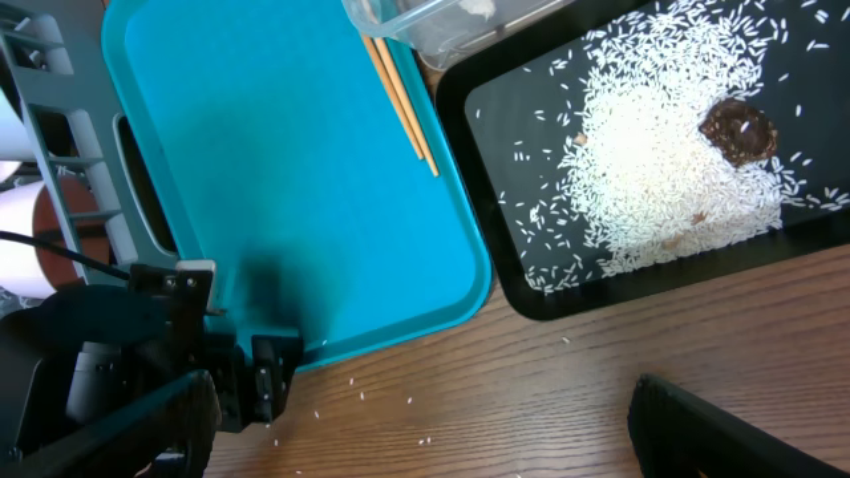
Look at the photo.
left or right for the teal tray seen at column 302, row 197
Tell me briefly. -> That's left.
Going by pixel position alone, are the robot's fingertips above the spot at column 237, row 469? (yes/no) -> Yes.
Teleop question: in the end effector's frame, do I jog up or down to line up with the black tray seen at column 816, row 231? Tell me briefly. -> The gripper should go down.
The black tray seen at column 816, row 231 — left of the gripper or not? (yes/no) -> No.
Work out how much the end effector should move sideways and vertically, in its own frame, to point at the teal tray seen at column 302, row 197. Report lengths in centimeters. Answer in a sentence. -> It's 11.1 centimetres left and 5.9 centimetres down in the gripper's frame.
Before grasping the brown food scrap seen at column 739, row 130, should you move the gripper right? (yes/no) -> Yes.
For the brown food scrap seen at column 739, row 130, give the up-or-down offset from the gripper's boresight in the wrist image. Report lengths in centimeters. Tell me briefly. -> Target offset 2.3 centimetres up.
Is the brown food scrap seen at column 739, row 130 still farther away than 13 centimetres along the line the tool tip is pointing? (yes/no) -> Yes.
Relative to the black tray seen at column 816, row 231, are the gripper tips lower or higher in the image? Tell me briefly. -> The gripper tips are lower in the image.
